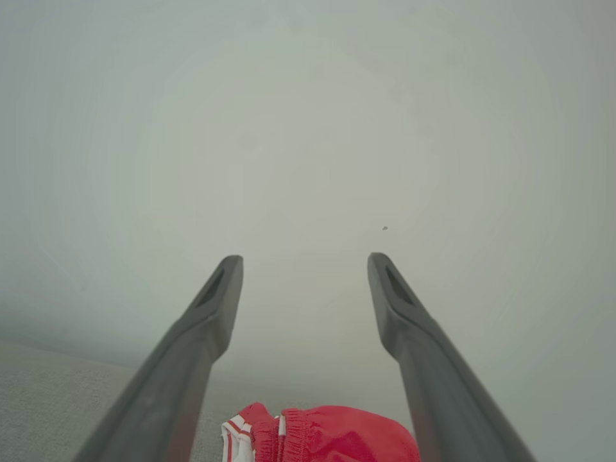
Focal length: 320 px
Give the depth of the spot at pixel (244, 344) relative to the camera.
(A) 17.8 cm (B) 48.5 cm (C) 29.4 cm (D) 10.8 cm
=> B
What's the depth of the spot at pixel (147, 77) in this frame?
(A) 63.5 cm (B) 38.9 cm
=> B
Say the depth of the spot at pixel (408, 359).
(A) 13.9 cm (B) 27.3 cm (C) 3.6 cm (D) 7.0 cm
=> D
